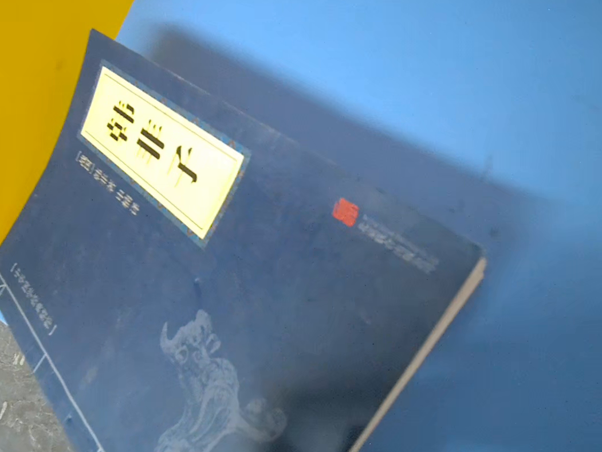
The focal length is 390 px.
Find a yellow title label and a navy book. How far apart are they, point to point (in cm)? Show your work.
Yellow title label: pixel (180, 163), depth ≈ 14.4 cm
Navy book: pixel (229, 299), depth ≈ 12.4 cm
Gap in the image plane ≈ 5.0 cm
Depth gap = 14.4 − 12.4 = 2.0 cm
Total distance = √(gap in the image plane² + depth gap²) = √(5.0² + 2.0²) = 5.4 cm
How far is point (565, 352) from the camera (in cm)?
9.7
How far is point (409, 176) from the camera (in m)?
0.125
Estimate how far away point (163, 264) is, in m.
0.141
